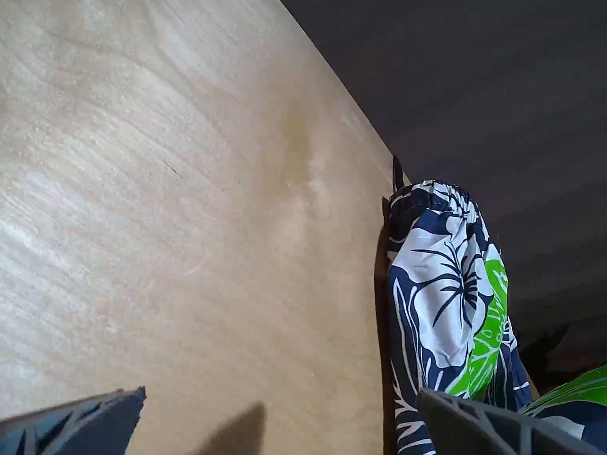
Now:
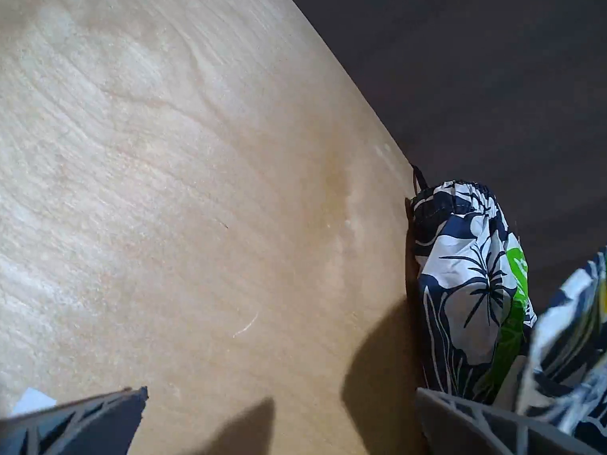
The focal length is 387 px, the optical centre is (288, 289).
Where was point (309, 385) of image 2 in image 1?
[262, 337]
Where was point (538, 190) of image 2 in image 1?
[519, 181]
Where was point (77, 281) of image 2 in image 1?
[8, 204]
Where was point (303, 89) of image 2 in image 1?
[266, 54]
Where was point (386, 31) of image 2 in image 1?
[365, 21]
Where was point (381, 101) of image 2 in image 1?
[361, 91]
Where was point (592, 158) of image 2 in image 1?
[573, 147]
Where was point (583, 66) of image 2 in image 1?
[562, 54]
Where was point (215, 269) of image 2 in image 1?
[159, 210]
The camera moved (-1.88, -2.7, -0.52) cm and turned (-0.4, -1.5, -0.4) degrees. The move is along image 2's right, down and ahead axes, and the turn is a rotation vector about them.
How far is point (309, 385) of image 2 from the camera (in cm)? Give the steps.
Match in image 1: (262, 337)
Lens distortion: small
Corrected for the turn = (262, 337) rotated by (0.4, 1.5, 0.4) degrees = (272, 334)
Disparity in y = 334 - 385 = -51 px
Pixels from centre = 334 - 289 = 45 px
Depth = (focal length * move down - pixels from centre * move ahead) / disparity = (387 * (-2.7) - 45 * (-0.52)) / (-51) = (-1044.9 - (-23.4)) / (-51) = -1021.5 / (-51) = 20.0 cm
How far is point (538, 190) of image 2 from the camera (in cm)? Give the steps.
Match in image 1: (519, 181)
Lens distortion: too large to triangulate
Depth by eye ≈ 92.8 cm
